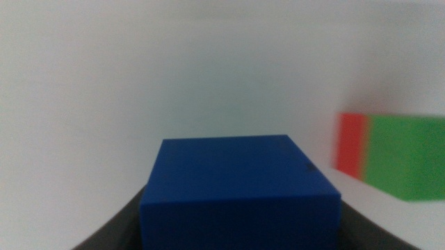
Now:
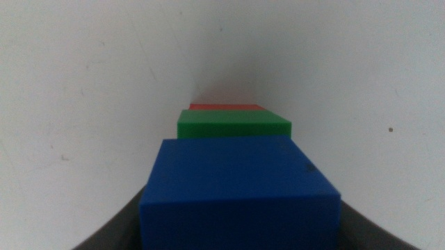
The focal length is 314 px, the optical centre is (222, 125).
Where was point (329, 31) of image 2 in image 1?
out of view
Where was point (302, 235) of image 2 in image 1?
on the gripper
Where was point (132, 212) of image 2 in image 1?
on the gripper
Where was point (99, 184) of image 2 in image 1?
hidden
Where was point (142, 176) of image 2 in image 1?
hidden
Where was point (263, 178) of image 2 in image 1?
on the gripper
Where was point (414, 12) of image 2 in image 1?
out of view
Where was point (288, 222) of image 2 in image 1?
on the gripper
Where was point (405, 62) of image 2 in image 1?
out of view
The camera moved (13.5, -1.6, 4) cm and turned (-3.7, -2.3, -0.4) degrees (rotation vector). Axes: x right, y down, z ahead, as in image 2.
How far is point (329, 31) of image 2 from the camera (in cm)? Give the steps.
Match in image 1: out of view, so can't triangulate
Depth by eye ≈ 22.8 cm
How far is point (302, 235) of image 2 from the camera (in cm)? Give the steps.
Match in image 1: it moves with the camera, so can't triangulate
Depth by eye ≈ 9.5 cm
